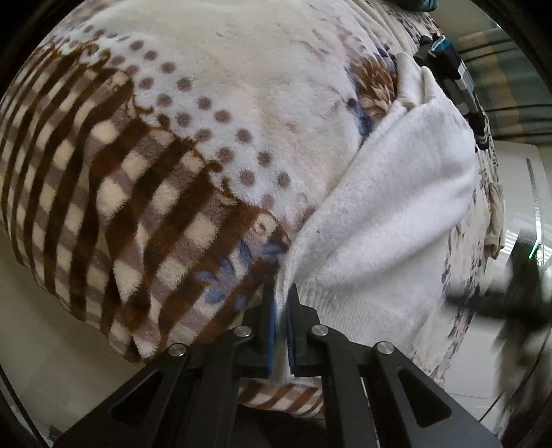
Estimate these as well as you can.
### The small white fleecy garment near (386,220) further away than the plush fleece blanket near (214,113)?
Yes.

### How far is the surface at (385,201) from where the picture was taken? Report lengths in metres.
0.161 metres.

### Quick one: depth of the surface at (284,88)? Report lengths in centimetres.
13.9 centimetres.

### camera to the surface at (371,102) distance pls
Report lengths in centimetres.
18.0 centimetres.

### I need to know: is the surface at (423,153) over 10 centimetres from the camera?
Yes.

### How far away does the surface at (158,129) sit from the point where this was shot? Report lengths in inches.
4.2 inches.

